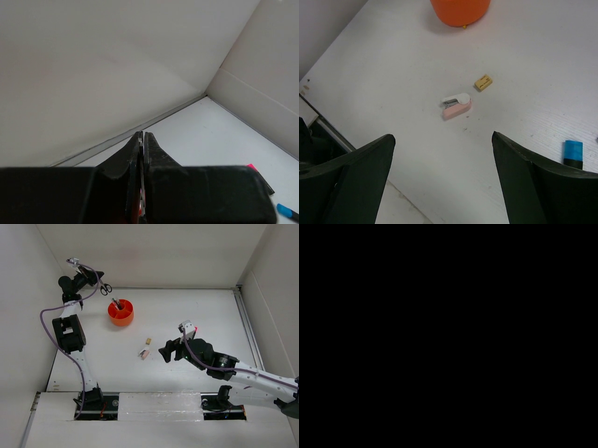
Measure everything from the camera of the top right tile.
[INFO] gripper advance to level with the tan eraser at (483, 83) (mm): 220
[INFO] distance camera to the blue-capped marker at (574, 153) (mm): 301
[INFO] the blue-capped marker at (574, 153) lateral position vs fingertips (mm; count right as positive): 211
